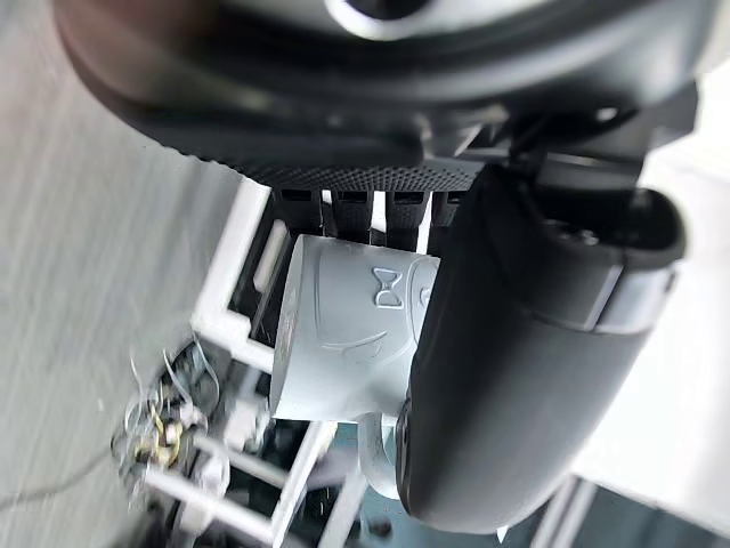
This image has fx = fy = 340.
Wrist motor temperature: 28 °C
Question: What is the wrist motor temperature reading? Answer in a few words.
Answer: 28 °C

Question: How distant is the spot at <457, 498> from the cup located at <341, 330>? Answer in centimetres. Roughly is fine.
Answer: ~6 cm

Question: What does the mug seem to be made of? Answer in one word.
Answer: Ceramic

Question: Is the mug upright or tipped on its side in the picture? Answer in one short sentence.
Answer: The mug appears on its side in the picture.

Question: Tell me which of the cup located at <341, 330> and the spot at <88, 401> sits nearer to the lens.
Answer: the cup located at <341, 330>

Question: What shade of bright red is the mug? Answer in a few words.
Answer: It's pale grey-blue, not red.

